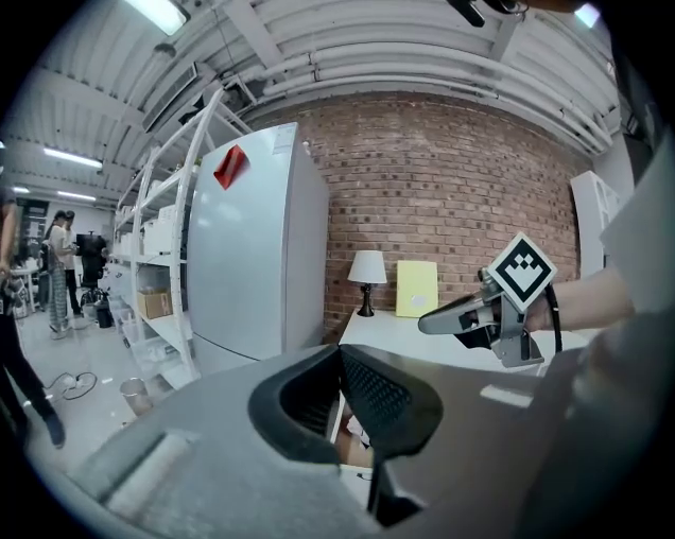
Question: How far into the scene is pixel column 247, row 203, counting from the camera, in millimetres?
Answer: Maybe 468mm.

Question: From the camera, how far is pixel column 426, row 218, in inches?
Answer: Pixel column 426, row 218 sits about 36.0in away.

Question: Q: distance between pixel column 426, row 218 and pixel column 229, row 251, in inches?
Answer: ~41.7in

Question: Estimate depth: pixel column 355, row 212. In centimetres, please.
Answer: Roughly 101.0cm.

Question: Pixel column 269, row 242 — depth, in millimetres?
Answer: I'd say 457mm.

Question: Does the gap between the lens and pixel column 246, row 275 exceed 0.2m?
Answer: yes

